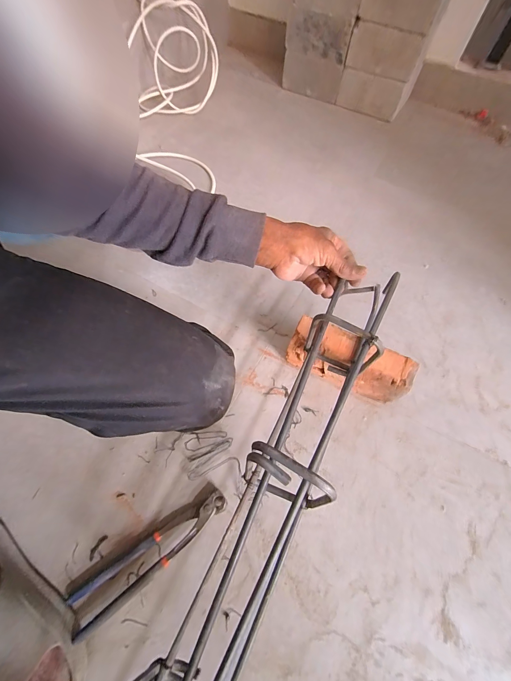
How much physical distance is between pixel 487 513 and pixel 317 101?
3.872 ft

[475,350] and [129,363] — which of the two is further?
[475,350]

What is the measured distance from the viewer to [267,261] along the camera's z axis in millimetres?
348

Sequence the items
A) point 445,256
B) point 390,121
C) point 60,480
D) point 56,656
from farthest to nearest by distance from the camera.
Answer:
point 390,121
point 445,256
point 60,480
point 56,656

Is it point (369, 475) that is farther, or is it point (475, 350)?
point (475, 350)

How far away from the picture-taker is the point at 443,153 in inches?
30.96

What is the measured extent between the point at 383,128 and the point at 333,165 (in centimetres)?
25.0

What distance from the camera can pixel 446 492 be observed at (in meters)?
0.435

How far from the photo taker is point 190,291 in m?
0.592

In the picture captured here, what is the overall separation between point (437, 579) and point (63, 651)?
47.0 cm

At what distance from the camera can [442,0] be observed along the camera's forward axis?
0.685 meters

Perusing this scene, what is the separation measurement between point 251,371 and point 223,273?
23.0 centimetres

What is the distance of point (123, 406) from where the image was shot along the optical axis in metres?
0.295

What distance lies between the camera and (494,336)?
56.1 centimetres

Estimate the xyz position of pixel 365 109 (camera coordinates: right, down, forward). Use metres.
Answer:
(0.351, -0.737, 0.904)

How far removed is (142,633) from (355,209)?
0.896m

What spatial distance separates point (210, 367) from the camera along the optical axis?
1.060 feet

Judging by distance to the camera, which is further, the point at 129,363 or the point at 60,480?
the point at 60,480

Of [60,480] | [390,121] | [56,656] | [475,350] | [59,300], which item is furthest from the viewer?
[390,121]

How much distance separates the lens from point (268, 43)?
1031mm

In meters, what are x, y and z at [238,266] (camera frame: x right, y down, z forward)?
(-0.038, -0.162, 0.621)

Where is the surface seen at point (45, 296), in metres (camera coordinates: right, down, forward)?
(-0.211, -0.044, 0.284)

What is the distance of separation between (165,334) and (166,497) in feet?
0.882
